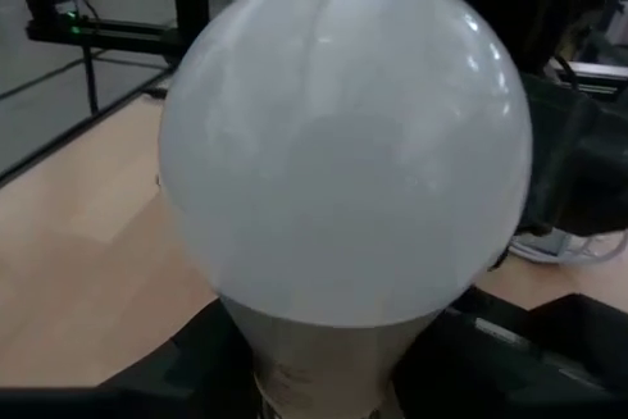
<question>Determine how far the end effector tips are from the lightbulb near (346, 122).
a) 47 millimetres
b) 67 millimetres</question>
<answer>b) 67 millimetres</answer>
